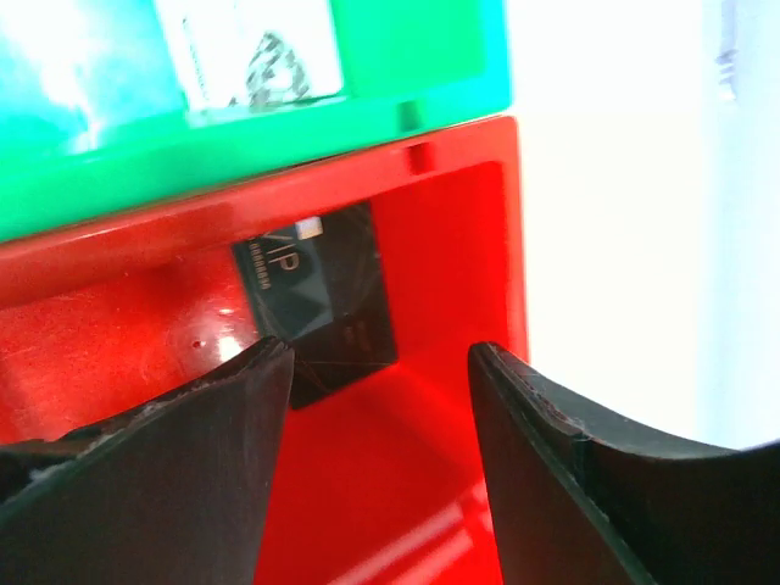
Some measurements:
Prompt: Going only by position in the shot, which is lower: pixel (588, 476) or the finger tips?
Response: pixel (588, 476)

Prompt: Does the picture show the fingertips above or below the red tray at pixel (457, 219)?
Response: below

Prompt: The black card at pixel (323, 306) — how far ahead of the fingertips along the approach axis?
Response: 3.7cm

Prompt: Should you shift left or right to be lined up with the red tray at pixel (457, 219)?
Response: right

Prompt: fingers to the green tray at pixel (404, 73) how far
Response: 8.6cm

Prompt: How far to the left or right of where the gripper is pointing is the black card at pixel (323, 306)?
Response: left by 2.3cm

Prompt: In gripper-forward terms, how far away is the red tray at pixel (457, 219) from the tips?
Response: 2.8cm

